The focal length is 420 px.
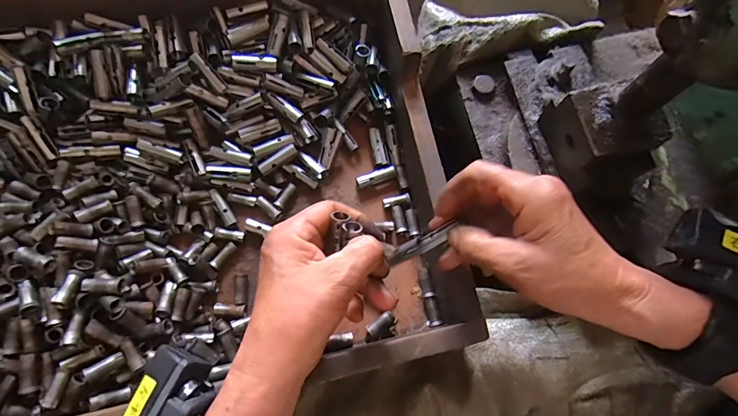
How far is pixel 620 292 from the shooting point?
235mm

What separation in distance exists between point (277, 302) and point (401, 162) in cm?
19.6

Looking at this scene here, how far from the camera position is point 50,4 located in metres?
0.326

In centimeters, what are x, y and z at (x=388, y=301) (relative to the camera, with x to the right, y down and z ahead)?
(1.3, 6.1, 27.4)

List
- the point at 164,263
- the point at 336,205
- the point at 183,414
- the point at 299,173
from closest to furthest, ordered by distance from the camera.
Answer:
the point at 183,414 < the point at 336,205 < the point at 164,263 < the point at 299,173

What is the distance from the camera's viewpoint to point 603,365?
1.139ft

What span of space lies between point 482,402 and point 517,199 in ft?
0.604

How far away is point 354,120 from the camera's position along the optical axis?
1.308 feet

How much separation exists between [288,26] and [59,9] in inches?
7.02

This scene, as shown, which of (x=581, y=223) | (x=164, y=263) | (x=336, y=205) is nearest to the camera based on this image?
(x=581, y=223)

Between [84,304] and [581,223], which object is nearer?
[581,223]

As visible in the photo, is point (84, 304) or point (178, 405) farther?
point (84, 304)

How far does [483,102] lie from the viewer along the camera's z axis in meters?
0.385

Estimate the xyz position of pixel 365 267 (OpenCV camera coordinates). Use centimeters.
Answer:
(-0.2, 3.5, 24.7)

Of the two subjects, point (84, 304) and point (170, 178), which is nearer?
point (84, 304)

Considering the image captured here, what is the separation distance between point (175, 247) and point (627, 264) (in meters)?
0.332

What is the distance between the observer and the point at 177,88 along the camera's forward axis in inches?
13.34

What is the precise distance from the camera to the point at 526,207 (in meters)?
0.244

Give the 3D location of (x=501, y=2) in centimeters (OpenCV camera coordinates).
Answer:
(12.7, -19.8, 40.3)

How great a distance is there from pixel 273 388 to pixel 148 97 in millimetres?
262

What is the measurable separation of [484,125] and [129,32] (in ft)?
1.006

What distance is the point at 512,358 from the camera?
34.1 cm

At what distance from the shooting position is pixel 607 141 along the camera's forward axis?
0.290 metres
